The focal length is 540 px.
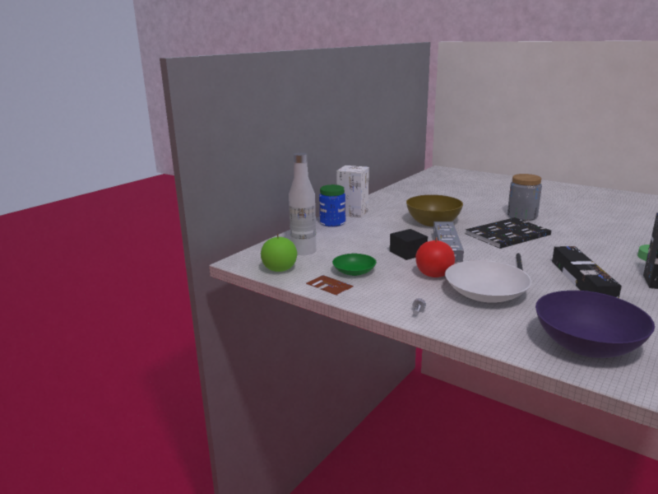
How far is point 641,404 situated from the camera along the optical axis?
0.744 m

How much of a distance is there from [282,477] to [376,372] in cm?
57.7

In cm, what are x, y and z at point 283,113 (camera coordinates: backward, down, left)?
(-139.2, -34.3, 11.7)

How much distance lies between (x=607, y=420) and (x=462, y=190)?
1.025 m

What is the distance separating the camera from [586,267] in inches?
42.34

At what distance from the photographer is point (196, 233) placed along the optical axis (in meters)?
1.239

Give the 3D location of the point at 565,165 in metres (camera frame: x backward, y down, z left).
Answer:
(-1.787, -0.267, -0.778)

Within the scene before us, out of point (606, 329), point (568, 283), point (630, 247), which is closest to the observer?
point (606, 329)

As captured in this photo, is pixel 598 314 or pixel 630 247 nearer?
pixel 598 314

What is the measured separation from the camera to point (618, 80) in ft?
5.322

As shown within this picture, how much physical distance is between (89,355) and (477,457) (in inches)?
71.70

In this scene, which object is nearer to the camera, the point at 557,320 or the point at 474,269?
the point at 557,320

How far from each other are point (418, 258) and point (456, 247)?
0.115 meters

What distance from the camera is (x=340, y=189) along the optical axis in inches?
55.48

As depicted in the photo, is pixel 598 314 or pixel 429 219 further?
pixel 429 219

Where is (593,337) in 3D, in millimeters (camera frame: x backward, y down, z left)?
(-900, 149, -438)

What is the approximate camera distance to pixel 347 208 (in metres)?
1.510

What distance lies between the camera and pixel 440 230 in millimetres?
1288

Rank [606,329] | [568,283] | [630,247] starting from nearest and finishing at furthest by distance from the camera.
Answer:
[606,329] < [568,283] < [630,247]

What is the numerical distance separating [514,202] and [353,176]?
0.436 m

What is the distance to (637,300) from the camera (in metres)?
1.027

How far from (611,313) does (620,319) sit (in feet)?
0.058

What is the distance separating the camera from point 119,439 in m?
2.059
